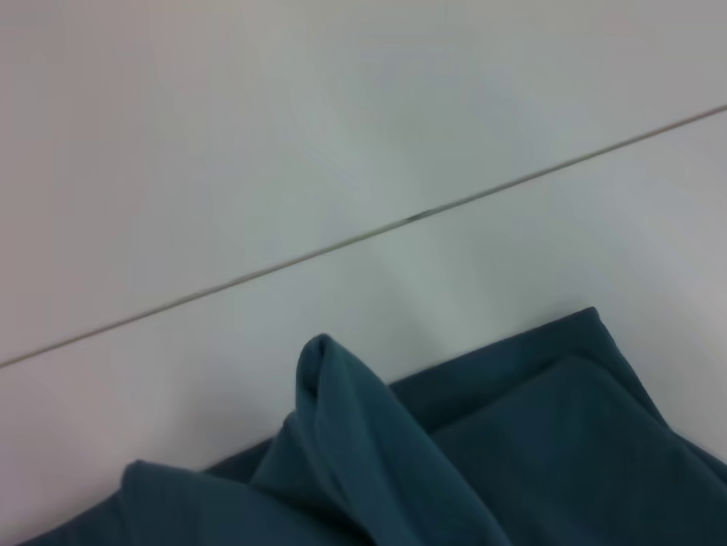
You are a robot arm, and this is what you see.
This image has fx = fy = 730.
- how far away is the point at (x=718, y=36) from the camera in this shot
- 55 cm
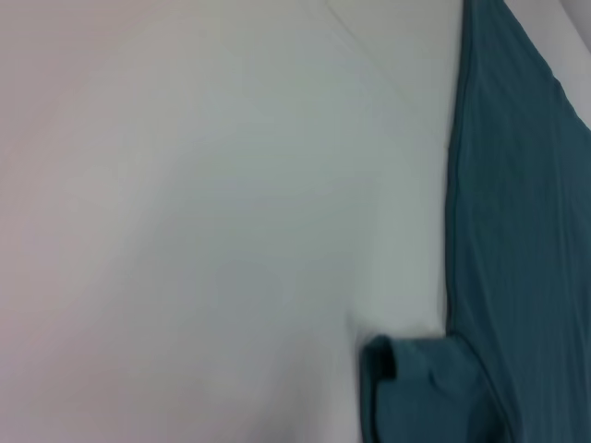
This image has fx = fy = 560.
- how far away is the point at (x=174, y=317) from the camera in this shot
- 17 cm
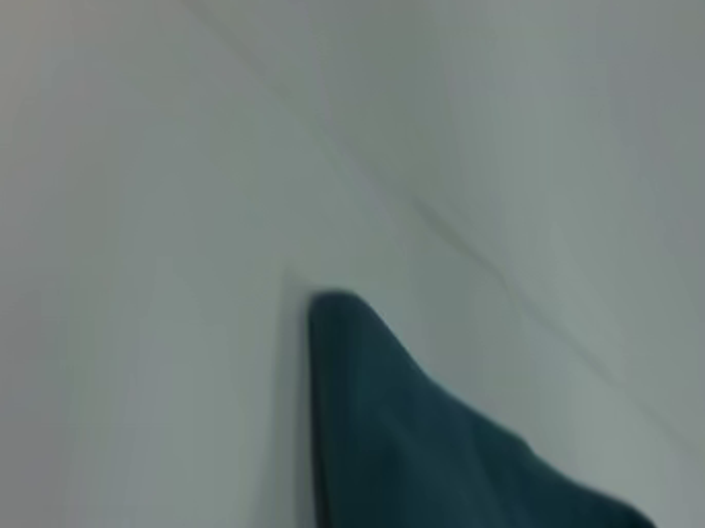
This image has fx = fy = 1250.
- how far away is the point at (x=340, y=173) from the camera in this shot
- 46 cm
